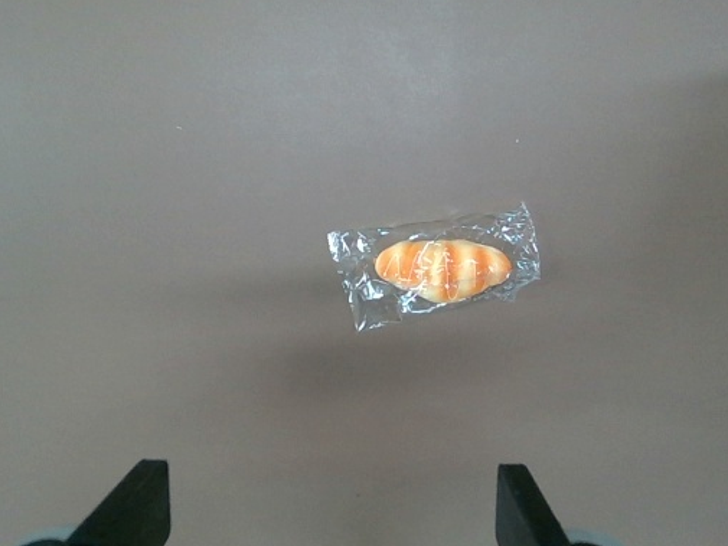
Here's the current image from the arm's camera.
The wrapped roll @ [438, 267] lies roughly 404 millimeters from the fingertips.
